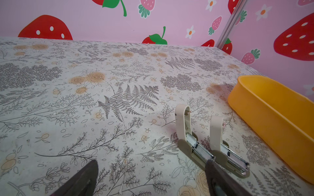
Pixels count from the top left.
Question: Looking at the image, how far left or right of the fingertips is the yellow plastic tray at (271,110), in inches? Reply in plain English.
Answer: For the fingers to line up with the yellow plastic tray at (271,110), the hand should shift 9.1in to the right.

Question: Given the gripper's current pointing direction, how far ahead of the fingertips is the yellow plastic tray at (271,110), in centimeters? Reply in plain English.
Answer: Ignoring sideways offset, the yellow plastic tray at (271,110) is ahead of the fingertips along the approach axis by 11.8cm.

